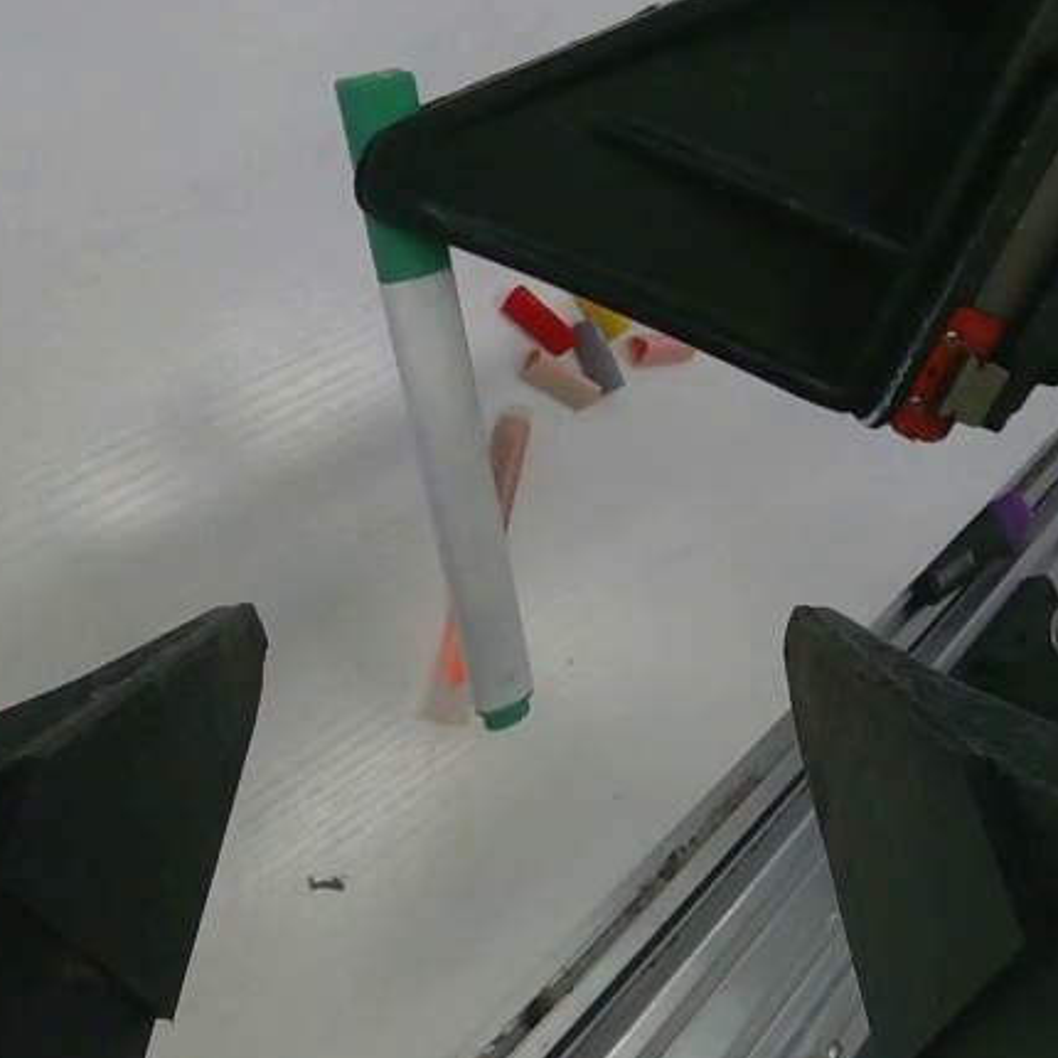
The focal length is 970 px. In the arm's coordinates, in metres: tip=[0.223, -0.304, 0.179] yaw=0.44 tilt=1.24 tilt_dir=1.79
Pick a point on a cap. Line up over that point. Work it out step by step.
Cap: at (375, 102)
Going straight down, the gripper lands at: (234, 707)
Error right in the picture: about -0.033 m, after correcting for the viewing angle (in raw pixels, the point is right of the landing spot)
Error up in the picture: about 0.072 m
Picture right, in the arm's axes = (cos(yaw), sin(yaw)) = (cos(0.44), sin(0.44)) = (0.905, 0.426)
Picture up, in the arm's axes = (-sin(yaw), cos(yaw)) = (-0.426, 0.905)
Move = error right * picture right + error up * picture up = -0.033 * (0.905, 0.426) + 0.072 * (-0.426, 0.905) = (-0.061, 0.051) m
New position = tip + move = (0.223, -0.304) + (-0.061, 0.051) = (0.162, -0.253) m
Length of the move = sqrt((-0.061)^2 + 0.051^2) = 0.080 m
Already lined up (within 0.02 m)? 0.080 >= 0.02, so no
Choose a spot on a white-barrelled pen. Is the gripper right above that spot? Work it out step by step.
White-barrelled pen: at (451, 481)
Going straight down, the gripper lands at: (234, 707)
Error right in the picture: about -0.006 m, after correcting for the viewing angle (in raw pixels, the point is right of the landing spot)
Error up in the picture: about 0.026 m
Picture right, in the arm's axes = (cos(yaw), sin(yaw)) = (cos(0.44), sin(0.44)) = (0.905, 0.426)
Picture up, in the arm's axes = (-sin(yaw), cos(yaw)) = (-0.426, 0.905)
Move = error right * picture right + error up * picture up = -0.006 * (0.905, 0.426) + 0.026 * (-0.426, 0.905) = (-0.017, 0.021) m
New position = tip + move = (0.223, -0.304) + (-0.017, 0.021) = (0.206, -0.283) m
Length of the move = sqrt((-0.017)^2 + 0.021^2) = 0.027 m
Lined up (within 0.02 m)? 0.027 >= 0.02, so no
